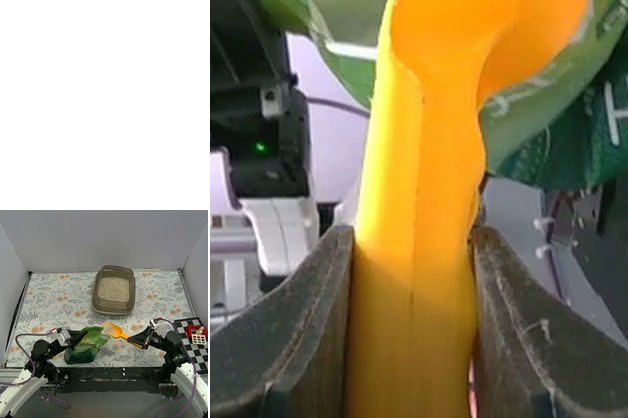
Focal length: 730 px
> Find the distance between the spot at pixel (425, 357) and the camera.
In this image, the depth of the spot at pixel (425, 357) is roughly 11.8 centimetres.
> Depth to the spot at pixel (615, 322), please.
From the lens, the spot at pixel (615, 322) is about 48.6 centimetres away.
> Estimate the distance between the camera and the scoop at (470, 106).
The distance between the lens and the scoop at (470, 106) is 14.0 centimetres.
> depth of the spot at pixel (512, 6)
The distance between the camera and the spot at pixel (512, 6) comes out to 14.6 centimetres.
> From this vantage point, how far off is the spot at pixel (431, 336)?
The distance between the camera and the spot at pixel (431, 336) comes out to 12.0 centimetres.
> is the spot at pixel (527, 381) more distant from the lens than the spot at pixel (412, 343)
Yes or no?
no
